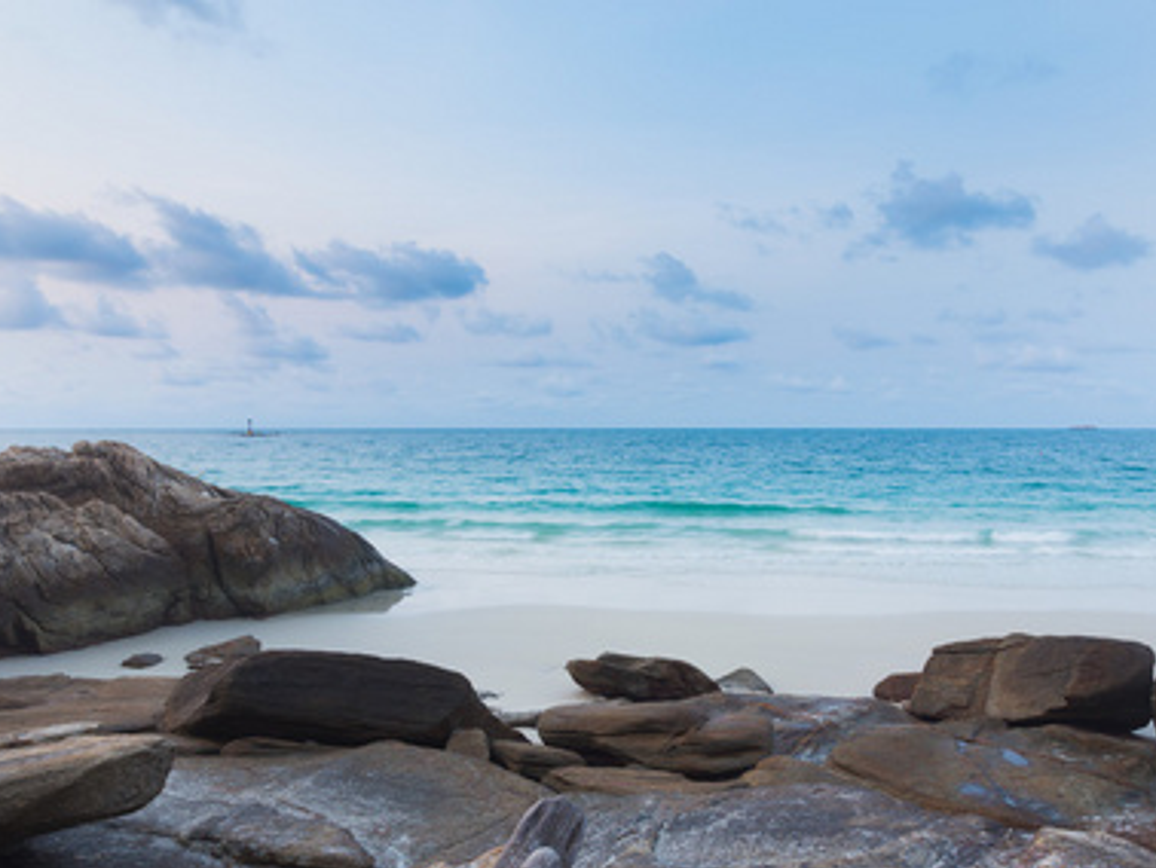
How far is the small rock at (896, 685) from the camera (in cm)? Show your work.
Edge pixels: (872, 689), (917, 686)
Actual span ≈ 38.1 cm
Span in the image = √((917 − 872)² + (689 − 686)²) = 45 px
Focal length ≈ 890 px
Depth = focal length × actual span ÷ span in the image = 890 × 38.1 ÷ 45 = 753.5 cm
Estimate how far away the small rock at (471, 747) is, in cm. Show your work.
Edge pixels: (446, 742), (491, 753)
Actual span ≈ 29.2 cm
Span in the image = √((491 − 446)² + (753 − 742)²) = 46 px
Depth = focal length × actual span ÷ span in the image = 890 × 29.2 ÷ 46 = 565.0 cm
